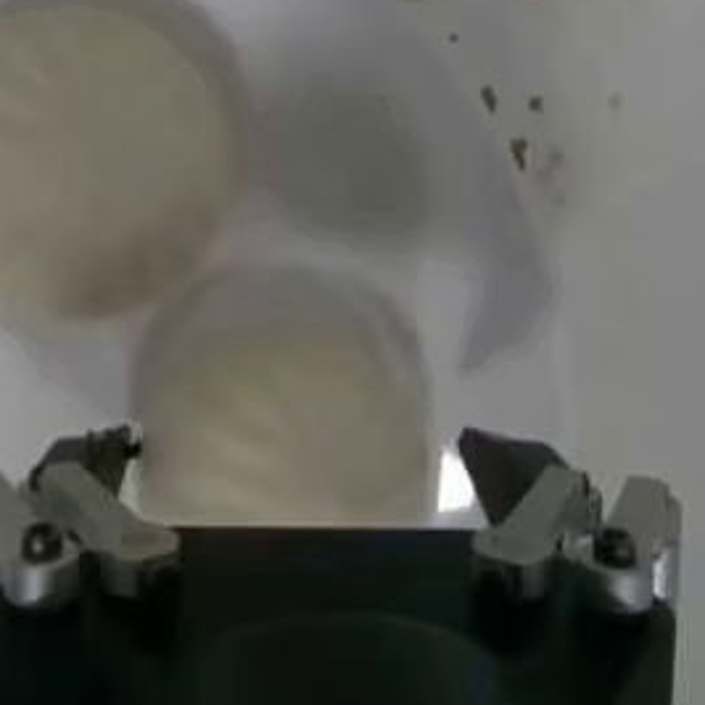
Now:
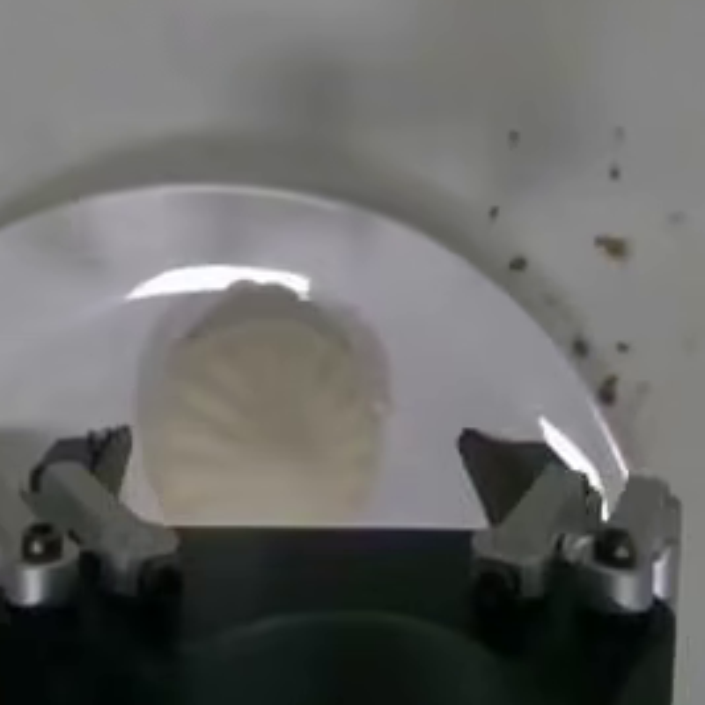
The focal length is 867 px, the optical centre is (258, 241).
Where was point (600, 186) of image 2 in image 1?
out of view
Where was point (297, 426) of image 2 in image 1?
[129, 164]
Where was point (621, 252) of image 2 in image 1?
out of view
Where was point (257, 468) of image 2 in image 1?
[75, 216]
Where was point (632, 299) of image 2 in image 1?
[552, 48]
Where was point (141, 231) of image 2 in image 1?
out of view
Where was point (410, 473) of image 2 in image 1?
[273, 234]
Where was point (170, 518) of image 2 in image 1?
out of view
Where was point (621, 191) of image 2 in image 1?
out of view
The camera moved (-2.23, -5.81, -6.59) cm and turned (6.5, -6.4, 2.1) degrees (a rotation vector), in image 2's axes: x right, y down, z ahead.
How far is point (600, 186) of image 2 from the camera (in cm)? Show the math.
Match in image 1: out of view, so can't triangulate
Estimated depth ≈ 34.2 cm
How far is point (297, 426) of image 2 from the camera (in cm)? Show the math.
Match in image 1: (129, 164)
Lens distortion: small
Corrected for the turn = (129, 164) rotated by (-6.5, 6.4, -2.1) degrees = (226, 266)
Shift in y = 266 − 426 = -160 px
Pixels from centre = 266 − 241 = 25 px
Depth = (focal length × move down − pixels from centre × move ahead) / shift = (867 × (-5.81) − 25 × (-6.59)) / (-160) = (-5037.27 − (-164.75)) / (-160) = -4872.52 / (-160) = 30.5 cm
